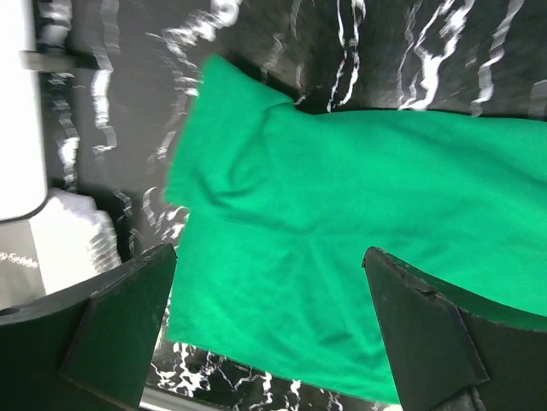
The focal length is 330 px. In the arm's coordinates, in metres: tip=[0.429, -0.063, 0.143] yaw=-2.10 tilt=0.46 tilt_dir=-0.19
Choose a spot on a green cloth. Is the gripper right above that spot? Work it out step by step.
Green cloth: pixel (289, 192)
Spot straight below the gripper: (298, 165)
Offset right in the picture ≈ -0.007 m
Offset up in the picture ≈ -0.024 m
Picture right, in the arm's axes = (cos(yaw), sin(yaw)) = (cos(-2.10), sin(-2.10)) = (-0.505, -0.863)
Picture up, in the arm's axes = (-sin(yaw), cos(yaw)) = (0.863, -0.505)
Move = offset right × picture right + offset up × picture up = -0.007 × (-0.505, -0.863) + (-0.024) × (0.863, -0.505) = (-0.017, 0.018) m
Target = tip + move = (0.429, -0.063) + (-0.017, 0.018) = (0.412, -0.045) m
Distance to move = √((-0.017)² + 0.018²) = 0.025 m
Lined up (within 0.02 m)? 0.025 ≥ 0.02, so no
